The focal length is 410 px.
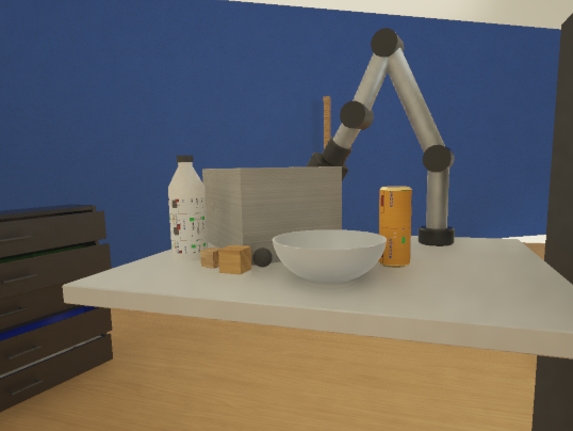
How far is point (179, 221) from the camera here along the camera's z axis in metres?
0.758

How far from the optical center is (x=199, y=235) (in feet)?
2.531

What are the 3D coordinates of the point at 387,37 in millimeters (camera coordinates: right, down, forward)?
(209, -368, 863)

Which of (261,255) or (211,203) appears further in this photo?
(211,203)

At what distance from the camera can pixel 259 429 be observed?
1.450 m

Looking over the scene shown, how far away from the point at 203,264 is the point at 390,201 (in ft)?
1.102

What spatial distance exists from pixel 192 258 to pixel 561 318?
1.899 ft

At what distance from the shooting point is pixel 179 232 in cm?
76.1

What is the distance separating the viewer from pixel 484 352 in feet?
6.572

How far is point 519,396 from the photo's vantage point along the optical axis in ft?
5.299

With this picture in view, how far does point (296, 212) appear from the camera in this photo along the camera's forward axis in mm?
750

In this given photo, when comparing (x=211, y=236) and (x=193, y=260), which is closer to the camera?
(x=193, y=260)

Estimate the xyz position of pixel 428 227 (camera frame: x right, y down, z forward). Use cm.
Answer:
(30.5, 2.7, 87.7)

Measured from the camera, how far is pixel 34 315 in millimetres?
1722

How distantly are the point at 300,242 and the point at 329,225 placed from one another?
101 mm

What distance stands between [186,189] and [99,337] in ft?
4.956
